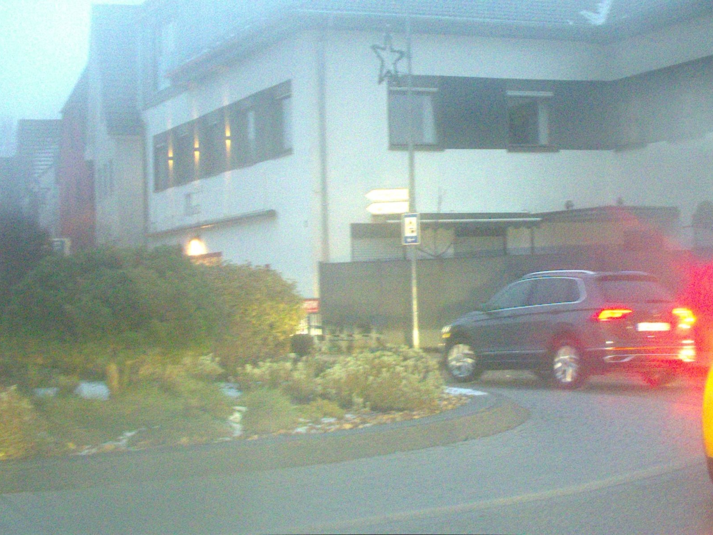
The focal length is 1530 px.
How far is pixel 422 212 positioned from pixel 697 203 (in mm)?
6818

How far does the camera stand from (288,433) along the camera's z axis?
11.5m

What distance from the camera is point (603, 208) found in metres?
36.9

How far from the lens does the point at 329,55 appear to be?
34466 mm

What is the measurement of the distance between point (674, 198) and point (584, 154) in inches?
106

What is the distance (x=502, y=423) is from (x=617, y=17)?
25454mm

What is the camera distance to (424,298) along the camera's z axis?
31858 mm

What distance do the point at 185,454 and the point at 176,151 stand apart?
37092mm

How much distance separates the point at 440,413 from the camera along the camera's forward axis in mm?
13193

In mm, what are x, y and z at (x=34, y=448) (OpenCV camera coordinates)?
(-2127, 1186, 10108)

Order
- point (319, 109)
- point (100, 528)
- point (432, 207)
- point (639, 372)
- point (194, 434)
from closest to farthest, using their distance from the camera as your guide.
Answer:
point (100, 528)
point (194, 434)
point (639, 372)
point (432, 207)
point (319, 109)

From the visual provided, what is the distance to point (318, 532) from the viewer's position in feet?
26.7

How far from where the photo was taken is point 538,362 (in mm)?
21711

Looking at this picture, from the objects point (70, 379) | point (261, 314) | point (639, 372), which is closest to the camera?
point (70, 379)

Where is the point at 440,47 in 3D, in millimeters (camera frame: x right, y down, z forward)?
(1947, -5070, 35377)

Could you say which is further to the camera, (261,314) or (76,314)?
(261,314)

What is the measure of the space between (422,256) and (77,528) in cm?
2372

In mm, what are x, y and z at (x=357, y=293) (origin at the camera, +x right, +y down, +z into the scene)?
(15, 566, 33546)

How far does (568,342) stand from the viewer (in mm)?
21056

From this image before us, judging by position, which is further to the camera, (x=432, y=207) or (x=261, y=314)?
(x=432, y=207)

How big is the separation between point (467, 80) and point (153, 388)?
81.9 feet

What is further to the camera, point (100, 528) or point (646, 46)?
point (646, 46)

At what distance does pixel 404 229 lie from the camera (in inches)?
1258
